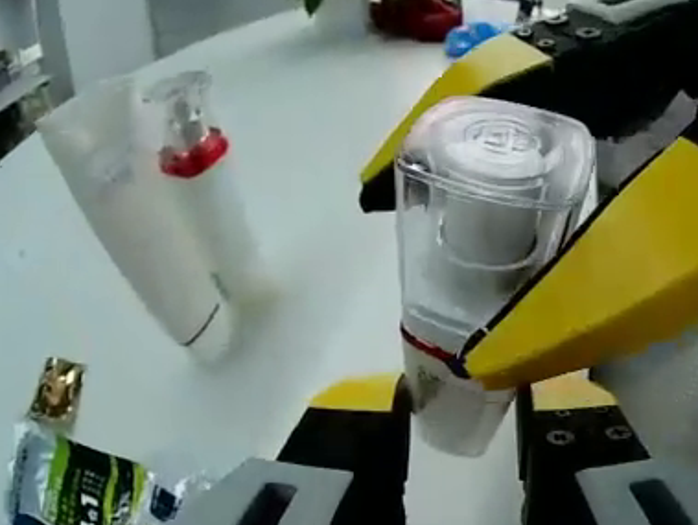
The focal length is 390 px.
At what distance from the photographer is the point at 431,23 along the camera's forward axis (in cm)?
74.1

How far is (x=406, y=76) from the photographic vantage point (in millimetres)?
608

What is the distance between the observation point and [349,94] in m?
0.568

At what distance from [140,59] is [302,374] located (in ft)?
9.860

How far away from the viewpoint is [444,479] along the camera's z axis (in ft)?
0.601

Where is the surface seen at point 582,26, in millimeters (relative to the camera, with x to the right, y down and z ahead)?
(51, -54, 65)

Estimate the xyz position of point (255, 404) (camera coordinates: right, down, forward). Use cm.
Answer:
(-6.3, 8.9, 23.2)

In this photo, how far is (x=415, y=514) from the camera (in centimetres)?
17.2

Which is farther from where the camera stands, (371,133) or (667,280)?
(371,133)

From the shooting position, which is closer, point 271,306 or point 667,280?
point 667,280

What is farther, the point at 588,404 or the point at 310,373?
the point at 310,373

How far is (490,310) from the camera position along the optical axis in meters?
0.062

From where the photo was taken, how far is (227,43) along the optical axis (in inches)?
39.01

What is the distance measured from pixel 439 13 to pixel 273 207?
69.0 centimetres

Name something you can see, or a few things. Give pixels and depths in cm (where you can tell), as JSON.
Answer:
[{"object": "clear-capped bottle", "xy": [477, 251]}, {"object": "white tube", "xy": [139, 223], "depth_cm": 17.5}, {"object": "red-collared pump bottle", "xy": [201, 205], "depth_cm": 21.1}, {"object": "white table", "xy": [43, 251]}]

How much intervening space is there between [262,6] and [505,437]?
112.27 inches

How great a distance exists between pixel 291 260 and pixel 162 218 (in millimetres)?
141

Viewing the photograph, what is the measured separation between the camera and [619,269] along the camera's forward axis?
4.0cm
